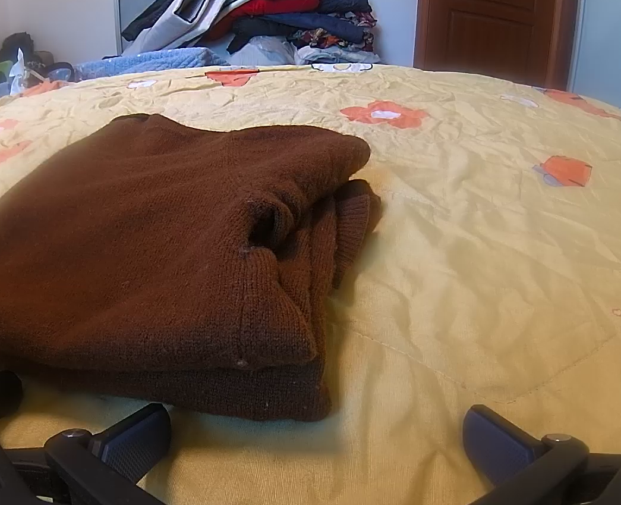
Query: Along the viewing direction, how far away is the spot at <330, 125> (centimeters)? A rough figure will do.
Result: ~41cm
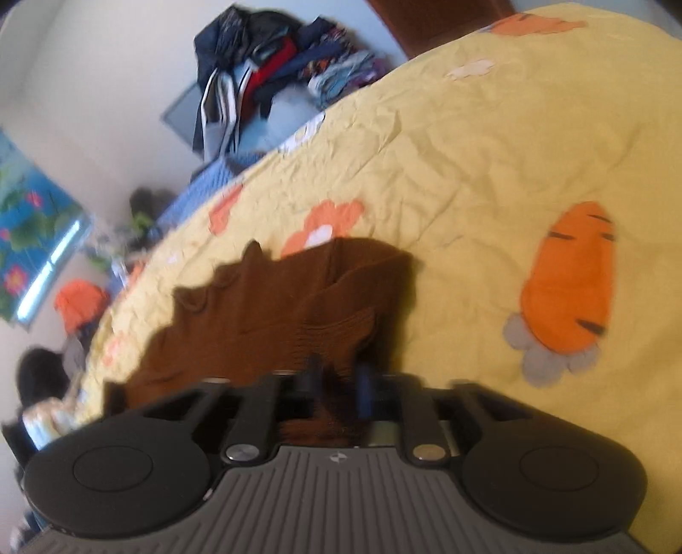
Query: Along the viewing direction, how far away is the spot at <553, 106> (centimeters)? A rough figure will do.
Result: ~17cm
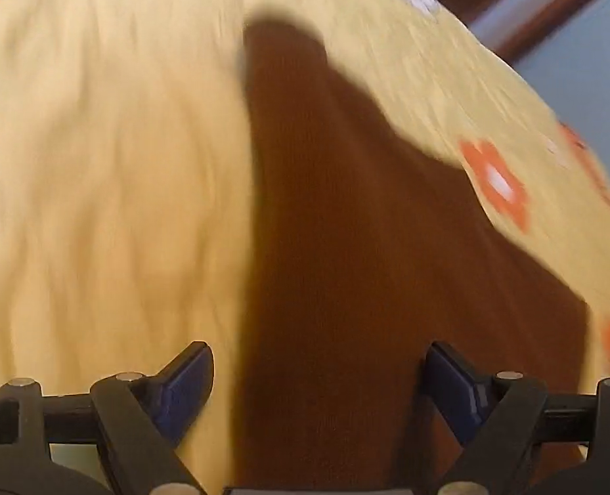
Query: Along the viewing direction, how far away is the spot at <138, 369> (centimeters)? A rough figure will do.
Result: ~14cm
